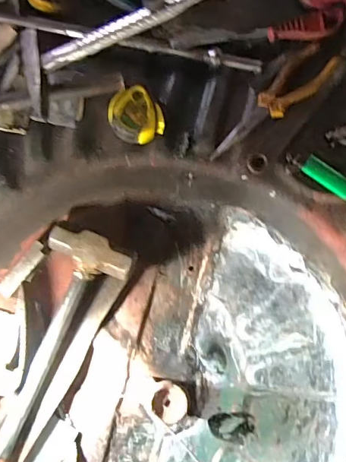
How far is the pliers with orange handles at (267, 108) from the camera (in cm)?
55.7
